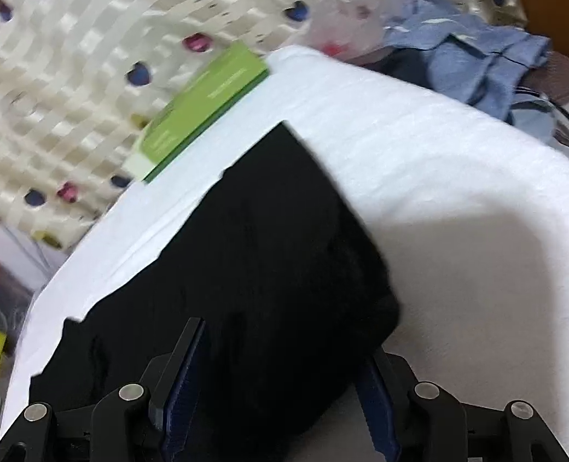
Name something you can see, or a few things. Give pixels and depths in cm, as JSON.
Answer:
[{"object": "black pants", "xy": [265, 268], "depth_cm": 15.7}]

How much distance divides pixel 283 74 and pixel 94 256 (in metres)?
0.368

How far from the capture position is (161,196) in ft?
1.267

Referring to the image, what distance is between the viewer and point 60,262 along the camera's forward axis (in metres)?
0.748

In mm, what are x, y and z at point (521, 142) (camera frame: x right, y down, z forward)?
(113, -43, 128)

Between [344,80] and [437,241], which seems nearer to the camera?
[437,241]

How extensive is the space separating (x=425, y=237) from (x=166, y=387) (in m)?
0.116

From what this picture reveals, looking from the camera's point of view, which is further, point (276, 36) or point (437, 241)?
point (276, 36)

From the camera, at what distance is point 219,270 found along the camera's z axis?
7.13 inches

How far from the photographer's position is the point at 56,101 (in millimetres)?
499

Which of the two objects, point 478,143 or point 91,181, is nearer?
point 478,143

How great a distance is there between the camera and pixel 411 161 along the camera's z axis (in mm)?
167

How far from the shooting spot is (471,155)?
14.4 centimetres

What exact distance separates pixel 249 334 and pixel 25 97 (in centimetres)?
63.5

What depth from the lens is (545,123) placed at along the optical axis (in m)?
0.341

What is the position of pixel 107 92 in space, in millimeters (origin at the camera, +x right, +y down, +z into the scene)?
(-326, -261, 528)

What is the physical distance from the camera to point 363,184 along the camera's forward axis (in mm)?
179

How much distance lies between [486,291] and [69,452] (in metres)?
0.140
